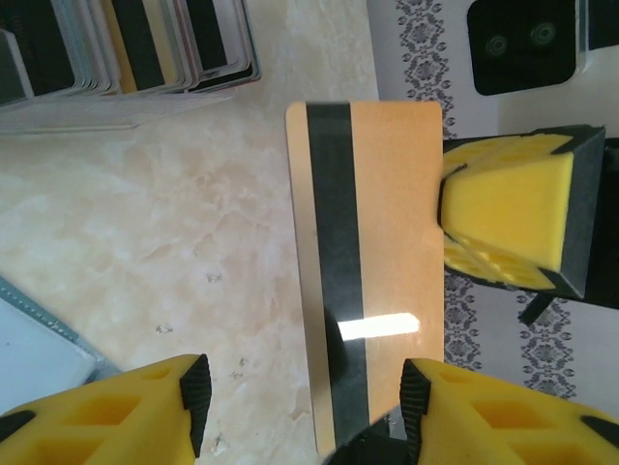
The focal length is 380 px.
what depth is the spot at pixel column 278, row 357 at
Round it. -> About 33 centimetres.
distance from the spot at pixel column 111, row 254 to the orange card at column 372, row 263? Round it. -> Around 16 centimetres, point to point.
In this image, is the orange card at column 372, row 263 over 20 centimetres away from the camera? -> No.
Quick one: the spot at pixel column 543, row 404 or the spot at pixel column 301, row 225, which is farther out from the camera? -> The spot at pixel column 301, row 225 is further away.
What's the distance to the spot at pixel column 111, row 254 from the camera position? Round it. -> 20 centimetres from the camera.
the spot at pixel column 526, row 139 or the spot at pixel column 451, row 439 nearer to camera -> The spot at pixel column 451, row 439 is the nearer one.
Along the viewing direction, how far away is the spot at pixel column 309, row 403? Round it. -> Depth: 36 centimetres.
